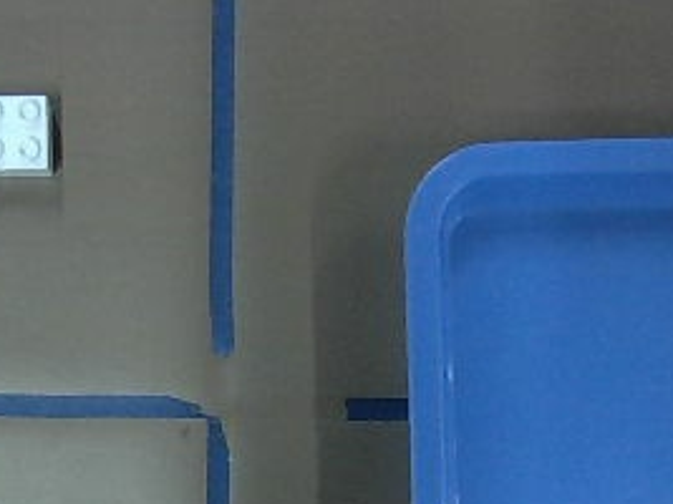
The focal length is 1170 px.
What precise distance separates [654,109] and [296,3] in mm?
165

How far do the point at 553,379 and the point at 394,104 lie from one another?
0.14m

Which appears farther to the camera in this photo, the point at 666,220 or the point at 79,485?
the point at 666,220

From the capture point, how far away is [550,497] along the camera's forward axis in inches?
20.56

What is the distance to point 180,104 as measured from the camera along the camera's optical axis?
52.5 cm

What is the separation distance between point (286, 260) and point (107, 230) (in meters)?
0.08

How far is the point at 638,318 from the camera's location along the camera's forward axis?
1.750 ft

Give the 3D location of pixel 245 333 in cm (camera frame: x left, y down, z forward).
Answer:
(4.0, 3.6, 51.8)

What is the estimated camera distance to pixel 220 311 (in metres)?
0.52

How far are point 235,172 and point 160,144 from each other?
0.118 ft

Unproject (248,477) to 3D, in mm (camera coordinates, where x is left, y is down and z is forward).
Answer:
(39, 100, 511)

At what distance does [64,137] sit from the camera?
1.698 feet

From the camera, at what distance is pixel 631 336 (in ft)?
1.75

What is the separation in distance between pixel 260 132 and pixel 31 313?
13.0 centimetres

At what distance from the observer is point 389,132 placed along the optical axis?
534 mm

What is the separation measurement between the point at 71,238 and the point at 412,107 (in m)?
0.16

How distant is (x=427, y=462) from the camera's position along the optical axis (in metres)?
0.49

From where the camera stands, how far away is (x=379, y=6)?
0.54 metres

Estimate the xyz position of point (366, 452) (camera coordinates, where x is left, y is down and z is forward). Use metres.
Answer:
(-0.014, 0.089, 0.518)
